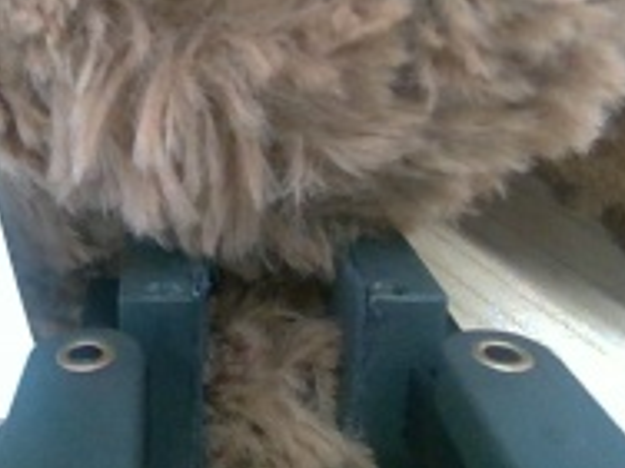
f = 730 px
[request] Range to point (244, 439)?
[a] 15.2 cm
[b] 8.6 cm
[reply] [b]
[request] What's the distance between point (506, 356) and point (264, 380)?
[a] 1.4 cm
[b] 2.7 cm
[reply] [b]
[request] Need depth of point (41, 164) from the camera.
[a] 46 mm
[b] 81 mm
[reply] [b]
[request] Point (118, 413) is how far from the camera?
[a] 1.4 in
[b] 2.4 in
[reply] [b]
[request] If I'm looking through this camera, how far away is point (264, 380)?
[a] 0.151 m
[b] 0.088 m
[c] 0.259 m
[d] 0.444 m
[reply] [b]
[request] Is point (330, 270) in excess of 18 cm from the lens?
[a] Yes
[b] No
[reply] [b]
